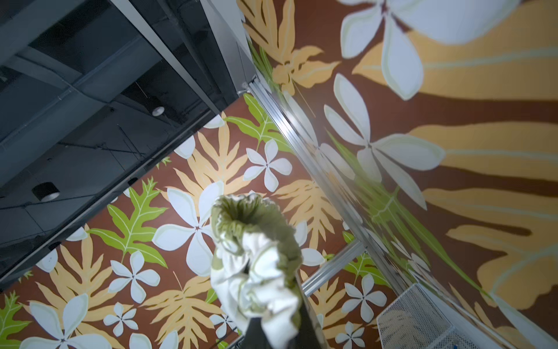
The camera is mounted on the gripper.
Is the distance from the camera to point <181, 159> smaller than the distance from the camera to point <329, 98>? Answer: No
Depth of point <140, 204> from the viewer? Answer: 58.3 centimeters
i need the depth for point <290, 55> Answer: 25.4 centimeters
